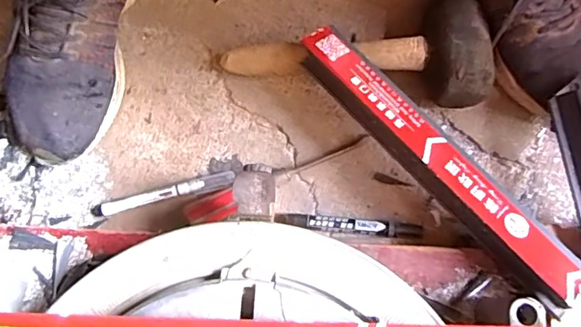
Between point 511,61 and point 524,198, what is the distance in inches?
5.33

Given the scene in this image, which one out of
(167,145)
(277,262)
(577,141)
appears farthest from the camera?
(167,145)

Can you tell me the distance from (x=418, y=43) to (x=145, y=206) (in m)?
0.309

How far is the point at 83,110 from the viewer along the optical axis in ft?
1.618

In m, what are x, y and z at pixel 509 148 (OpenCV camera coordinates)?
(0.220, -0.015, 0.515)

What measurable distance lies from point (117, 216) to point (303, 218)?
179mm

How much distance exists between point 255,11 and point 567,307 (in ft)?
1.372

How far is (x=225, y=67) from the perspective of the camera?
528 millimetres

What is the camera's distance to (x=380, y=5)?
0.567 m

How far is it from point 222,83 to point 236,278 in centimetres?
23.5

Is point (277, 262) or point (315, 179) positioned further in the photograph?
point (315, 179)

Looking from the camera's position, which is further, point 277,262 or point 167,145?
point 167,145

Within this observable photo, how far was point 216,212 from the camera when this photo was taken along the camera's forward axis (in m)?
0.476

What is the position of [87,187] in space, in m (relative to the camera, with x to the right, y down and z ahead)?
(-0.200, 0.024, 0.505)

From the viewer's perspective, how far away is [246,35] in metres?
0.561

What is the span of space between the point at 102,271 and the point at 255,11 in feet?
1.063

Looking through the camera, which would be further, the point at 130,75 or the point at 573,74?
the point at 130,75

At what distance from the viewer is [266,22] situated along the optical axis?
565mm

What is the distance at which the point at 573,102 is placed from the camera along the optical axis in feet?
1.520

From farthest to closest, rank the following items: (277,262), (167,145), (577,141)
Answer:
(167,145), (577,141), (277,262)

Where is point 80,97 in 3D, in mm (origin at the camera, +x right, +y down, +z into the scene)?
(-201, -63, 491)

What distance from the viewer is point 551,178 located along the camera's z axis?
50.9 cm

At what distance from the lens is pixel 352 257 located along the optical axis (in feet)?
1.365
